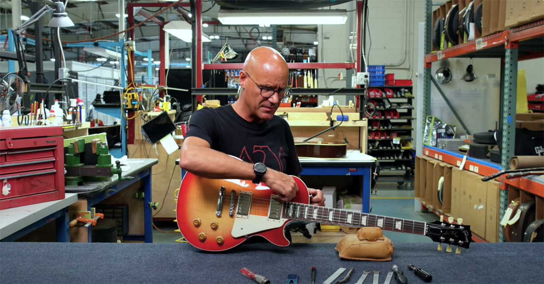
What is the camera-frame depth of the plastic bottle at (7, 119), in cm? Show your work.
Edges: (6, 109), (6, 126)
Actual span across the view ≈ 10.4 cm
Apparent span = 126 - 109 = 17 px
Focal length ≈ 400 px
Depth = focal length * actual span / apparent span = 400 * 10.4 / 17 = 244.7 cm
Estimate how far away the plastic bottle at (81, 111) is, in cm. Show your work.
Edges: (79, 98), (83, 122)
Actual span across the view ≈ 22.7 cm
Apparent span = sqrt((83 - 79)^2 + (122 - 98)^2) = 24 px
Depth = focal length * actual span / apparent span = 400 * 22.7 / 24 = 378.3 cm
